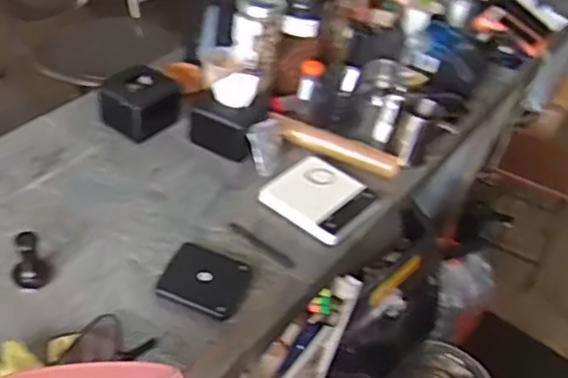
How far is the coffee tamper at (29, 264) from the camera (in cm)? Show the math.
Edges: (32, 231), (32, 290)
Real size ≈ 8.9 cm
Size in pixels = 290 - 231 = 59 px
Focal length ≈ 630 px
Depth = focal length · real size / size in pixels = 630 · 8.9 / 59 = 95.0 cm
